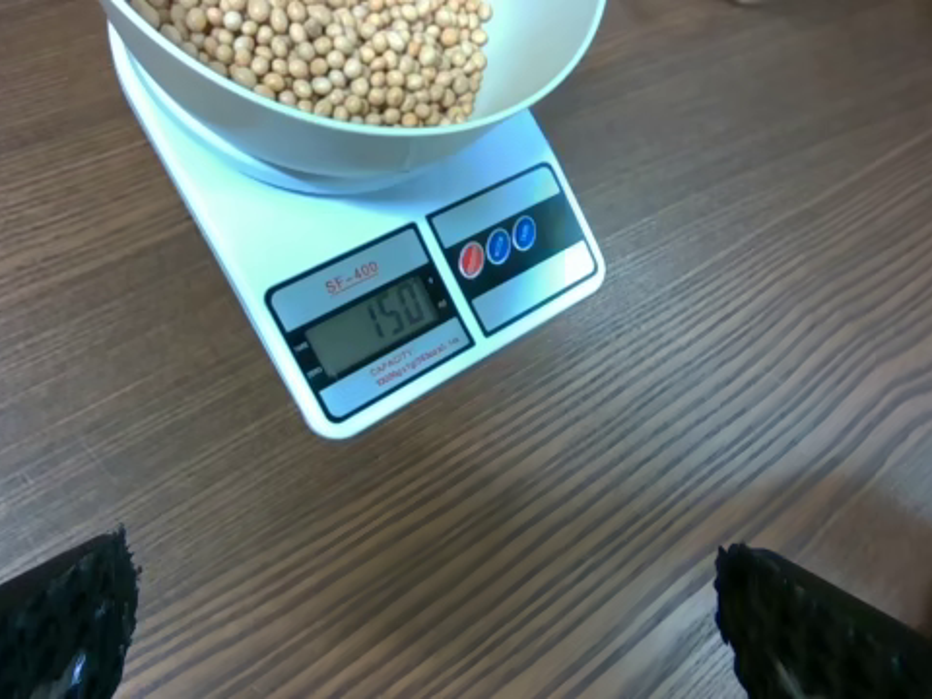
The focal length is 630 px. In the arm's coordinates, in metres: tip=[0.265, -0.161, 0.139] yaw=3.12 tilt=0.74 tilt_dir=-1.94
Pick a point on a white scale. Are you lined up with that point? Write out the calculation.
White scale: at (399, 278)
Spot straight below the gripper: (317, 528)
Error right in the picture ≈ 0.024 m
Error up in the picture ≈ 0.096 m
Picture right, in the arm's axes = (cos(yaw), sin(yaw)) = (cos(3.12), sin(3.12)) = (-1.000, 0.022)
Picture up, in the arm's axes = (-sin(yaw), cos(yaw)) = (-0.022, -1.000)
Move = error right × picture right + error up × picture up = 0.024 × (-1.000, 0.022) + 0.096 × (-0.022, -1.000) = (-0.026, -0.095) m
Target = tip + move = (0.265, -0.161) + (-0.026, -0.095) = (0.239, -0.256) m
Distance to move = √((-0.026)² + (-0.095)²) = 0.098 m
Lined up (within 0.02 m)? 0.098 ≥ 0.02, so no
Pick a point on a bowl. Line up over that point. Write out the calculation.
Bowl: at (542, 30)
Spot straight below the gripper: (317, 528)
Error right in the picture ≈ 0.060 m
Error up in the picture ≈ 0.174 m
Picture right, in the arm's axes = (cos(yaw), sin(yaw)) = (cos(3.12), sin(3.12)) = (-1.000, 0.022)
Picture up, in the arm's axes = (-sin(yaw), cos(yaw)) = (-0.022, -1.000)
Move = error right × picture right + error up × picture up = 0.060 × (-1.000, 0.022) + 0.174 × (-0.022, -1.000) = (-0.064, -0.173) m
Target = tip + move = (0.265, -0.161) + (-0.064, -0.173) = (0.201, -0.334) m
Distance to move = √((-0.064)² + (-0.173)²) = 0.184 m
Already lined up (within 0.02 m)? 0.184 ≥ 0.02, so no
